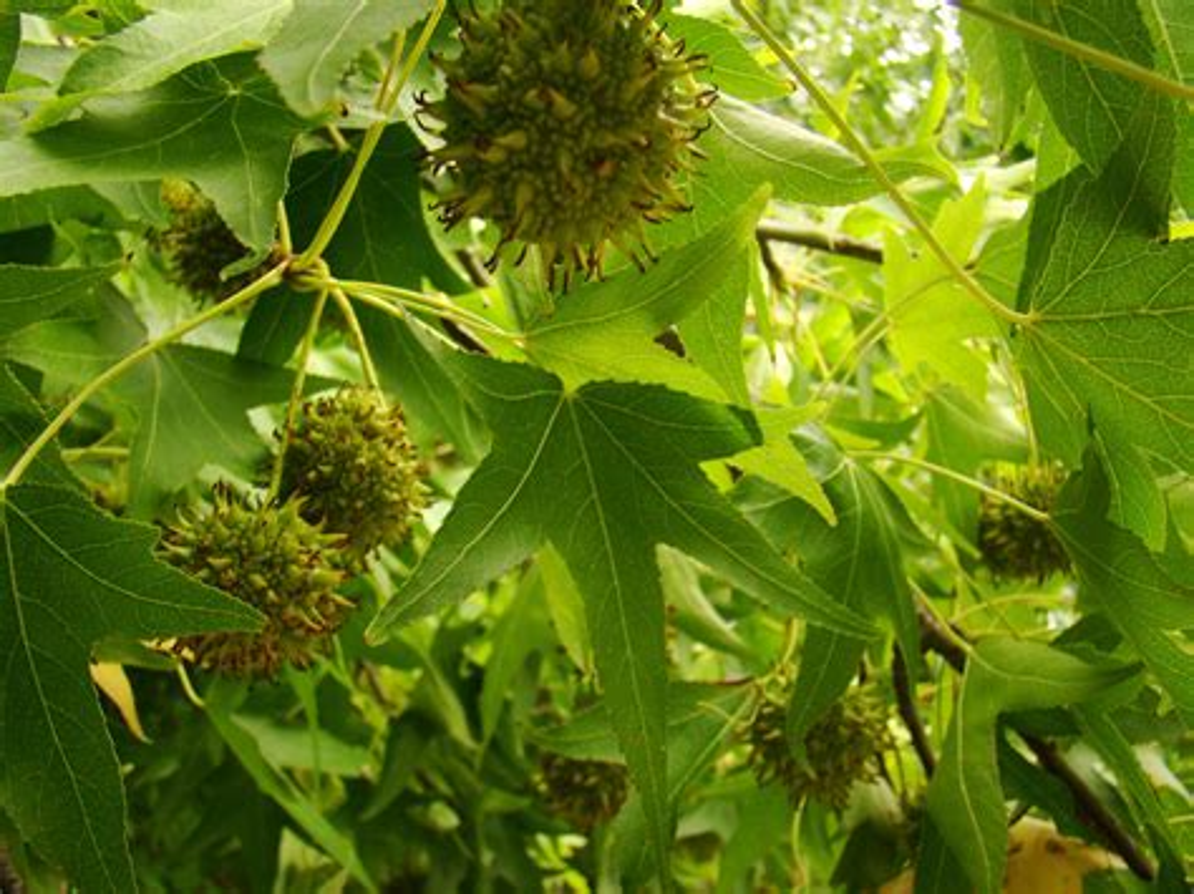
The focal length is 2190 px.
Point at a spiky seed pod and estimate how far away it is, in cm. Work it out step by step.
Position in the image: (260, 580)
Opposite edges: (212, 492), (306, 663)
Size in pixels = √((306 − 212)² + (663 − 492)²) = 195 px
Actual size ≈ 3.8 cm
Distance from the camera = focal length × actual size / size in pixels = 2190 × 3.8 / 195 = 42.7 cm
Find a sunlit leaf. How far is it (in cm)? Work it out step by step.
Position in the image: (608, 532)
Opposite edges: (467, 356), (663, 865)
Size in pixels = √((663 − 467)² + (865 − 356)²) = 545 px
Actual size ≈ 10.3 cm
Distance from the camera = focal length × actual size / size in pixels = 2190 × 10.3 / 545 = 41.4 cm
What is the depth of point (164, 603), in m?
0.39
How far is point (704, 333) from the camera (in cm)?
41.4
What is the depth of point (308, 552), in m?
0.43
